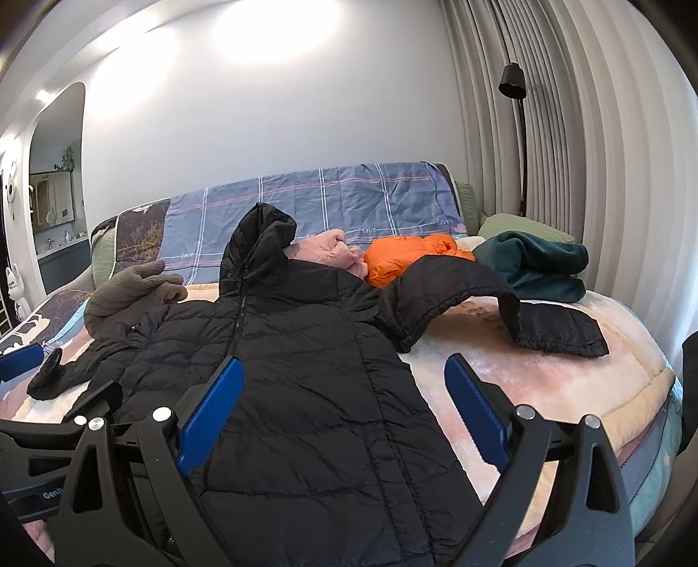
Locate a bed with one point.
(545, 384)
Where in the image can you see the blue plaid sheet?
(349, 196)
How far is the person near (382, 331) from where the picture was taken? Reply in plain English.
I don't see any person in this image.
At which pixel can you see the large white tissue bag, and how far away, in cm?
I don't see a large white tissue bag.
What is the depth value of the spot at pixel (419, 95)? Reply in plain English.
In this image, the depth of the spot at pixel (419, 95) is roughly 130 centimetres.
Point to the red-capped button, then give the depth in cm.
This photo doesn't show any red-capped button.
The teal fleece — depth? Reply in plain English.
The range from the camera to the teal fleece is 44 centimetres.
